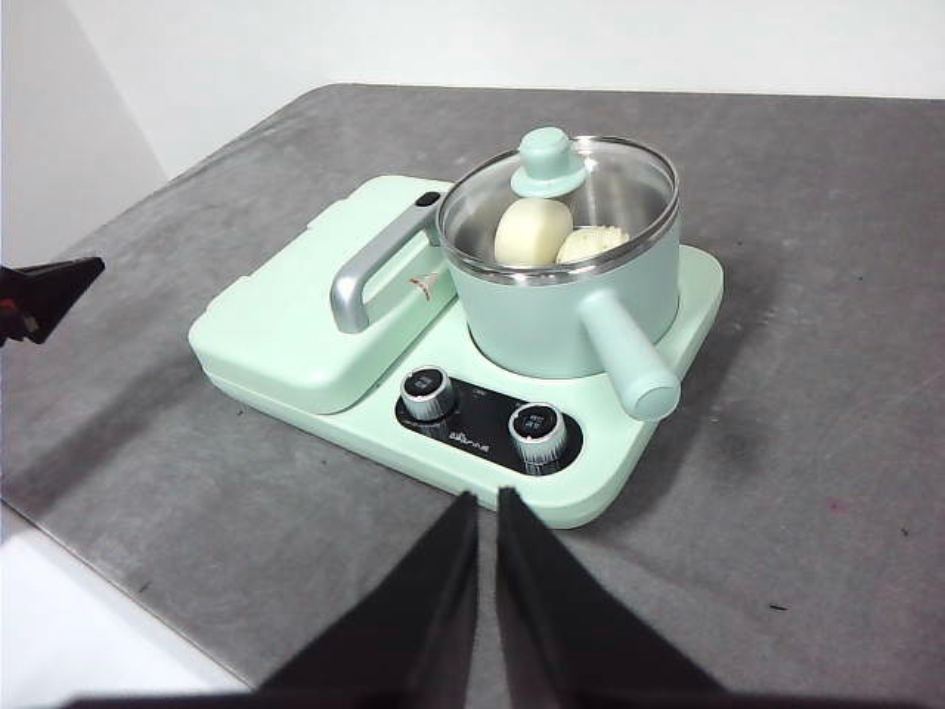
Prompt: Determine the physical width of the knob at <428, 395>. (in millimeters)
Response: 32 millimeters wide.

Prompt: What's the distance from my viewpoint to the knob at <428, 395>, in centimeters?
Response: 42.7 centimeters or so.

